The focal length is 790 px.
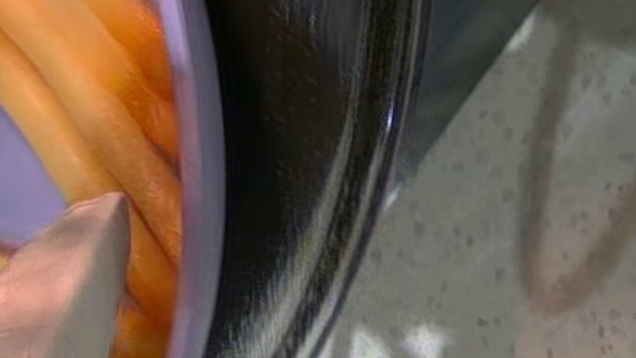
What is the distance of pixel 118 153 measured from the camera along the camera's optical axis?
15.8 centimetres

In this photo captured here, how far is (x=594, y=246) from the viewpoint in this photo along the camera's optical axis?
0.562 feet

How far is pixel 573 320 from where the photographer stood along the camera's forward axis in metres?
0.175

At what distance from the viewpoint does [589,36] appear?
0.551 ft

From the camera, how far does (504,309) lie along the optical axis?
18.5 centimetres

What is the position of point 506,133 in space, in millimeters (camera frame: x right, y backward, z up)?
(43, -181, 10)

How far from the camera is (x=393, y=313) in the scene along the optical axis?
0.202m

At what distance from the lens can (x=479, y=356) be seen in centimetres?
18.9

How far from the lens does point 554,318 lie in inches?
6.99

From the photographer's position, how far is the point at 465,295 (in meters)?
0.190

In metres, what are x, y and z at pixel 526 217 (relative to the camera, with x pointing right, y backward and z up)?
(0.047, -0.180, -0.009)
